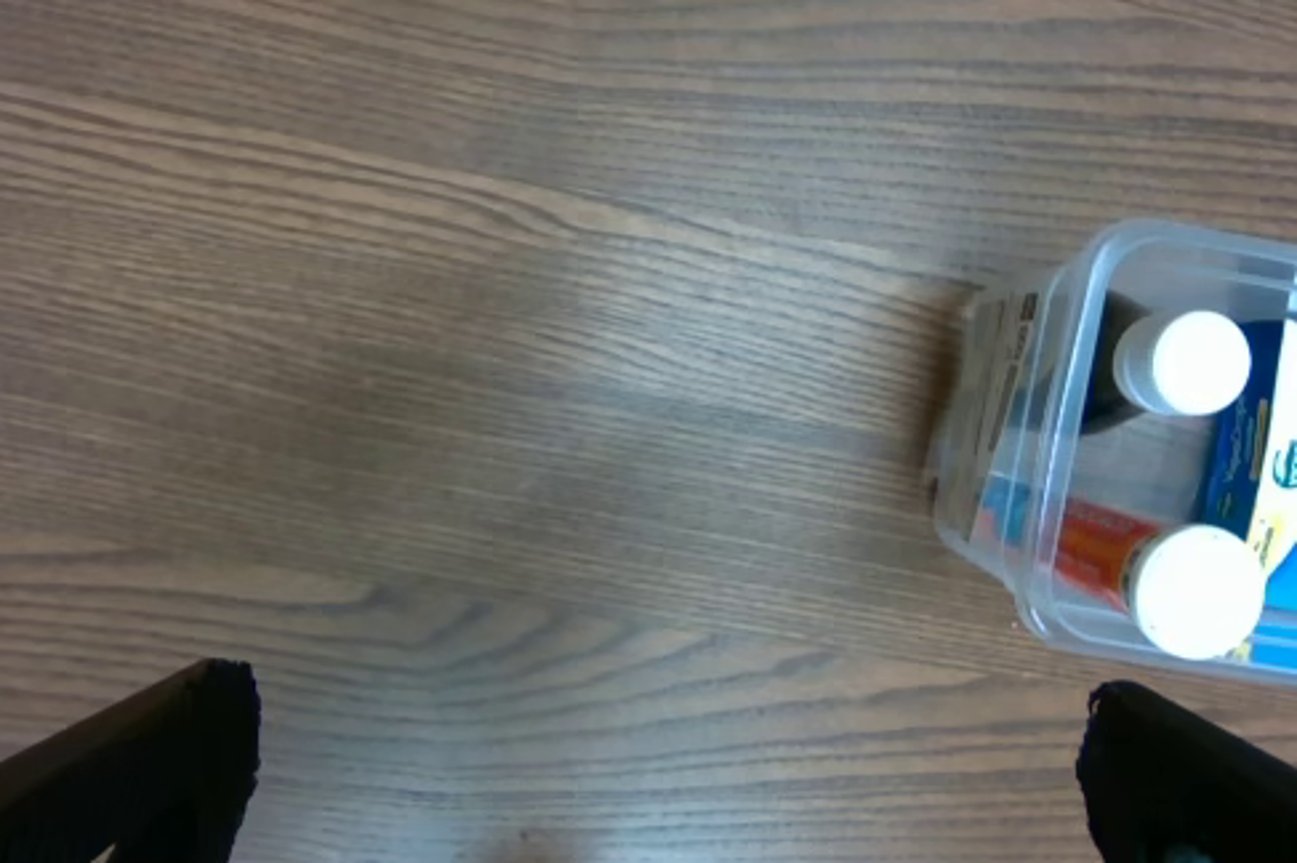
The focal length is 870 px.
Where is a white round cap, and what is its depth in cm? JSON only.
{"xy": [1199, 579], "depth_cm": 21.7}
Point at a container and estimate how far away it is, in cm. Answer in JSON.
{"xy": [1016, 454], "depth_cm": 27.2}
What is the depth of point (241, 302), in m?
0.32
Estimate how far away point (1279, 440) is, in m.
0.33
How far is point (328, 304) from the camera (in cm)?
32.2
